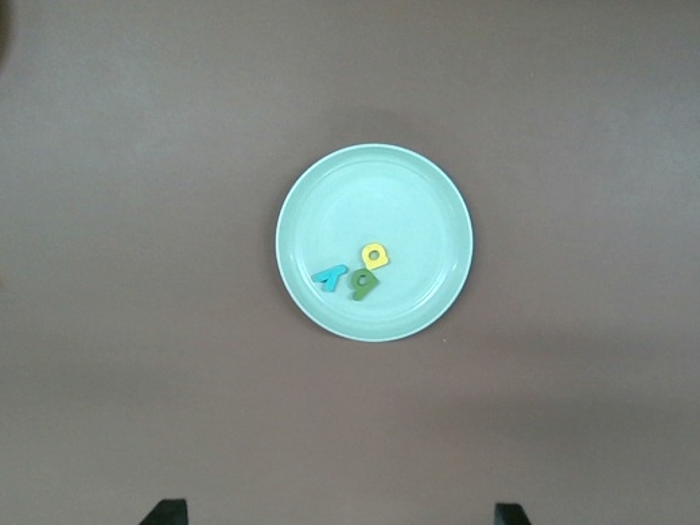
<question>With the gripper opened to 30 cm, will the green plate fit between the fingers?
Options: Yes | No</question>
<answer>Yes</answer>
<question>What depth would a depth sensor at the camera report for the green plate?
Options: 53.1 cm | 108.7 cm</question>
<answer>53.1 cm</answer>
